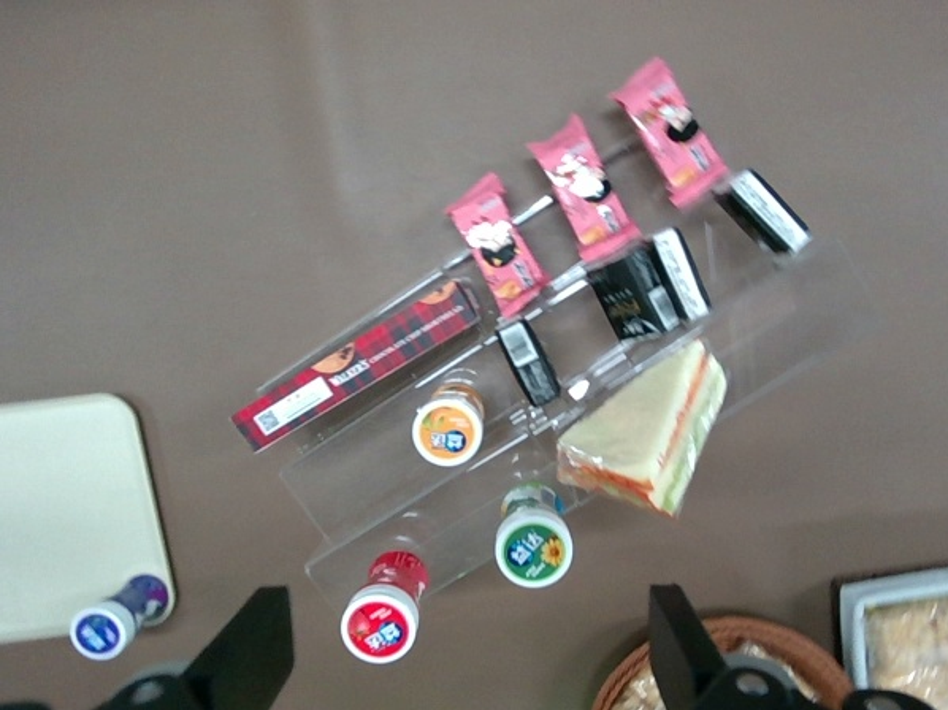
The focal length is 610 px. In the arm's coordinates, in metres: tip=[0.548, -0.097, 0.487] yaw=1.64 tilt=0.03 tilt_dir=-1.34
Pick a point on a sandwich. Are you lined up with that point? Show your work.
Sandwich: pixel (636, 450)
Going straight down, the gripper lands at: (519, 388)
Error right in the picture ≈ 0.080 m
Error up in the picture ≈ -0.029 m
Picture right, in the arm's axes = (cos(yaw), sin(yaw)) = (cos(1.64), sin(1.64)) = (-0.069, 0.998)
Picture up, in the arm's axes = (-sin(yaw), cos(yaw)) = (-0.998, -0.069)
Move = error right × picture right + error up × picture up = 0.080 × (-0.069, 0.998) + (-0.029) × (-0.998, -0.069) = (0.023, 0.082) m
New position = tip + move = (0.548, -0.097) + (0.023, 0.082) = (0.571, -0.015) m
Distance to move = √(0.023² + 0.082²) = 0.085 m
Lined up (within 0.02 m)? 0.085 ≥ 0.02, so no
